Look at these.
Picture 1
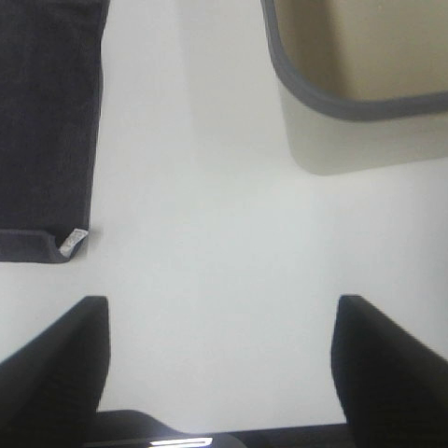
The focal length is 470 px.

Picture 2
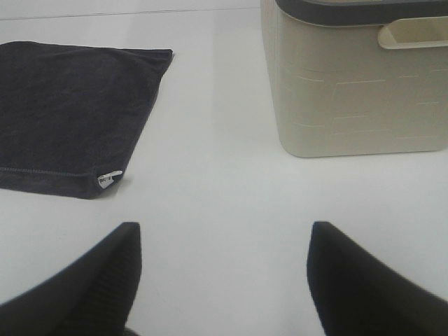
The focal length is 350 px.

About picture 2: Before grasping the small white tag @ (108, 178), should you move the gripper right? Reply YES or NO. NO
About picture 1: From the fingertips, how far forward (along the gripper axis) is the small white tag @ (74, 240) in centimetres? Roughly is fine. Approx. 30 centimeters.
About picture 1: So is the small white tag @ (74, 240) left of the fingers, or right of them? The small white tag @ (74, 240)? left.
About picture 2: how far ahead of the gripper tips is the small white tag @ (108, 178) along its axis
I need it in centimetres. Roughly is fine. 30 centimeters or so.
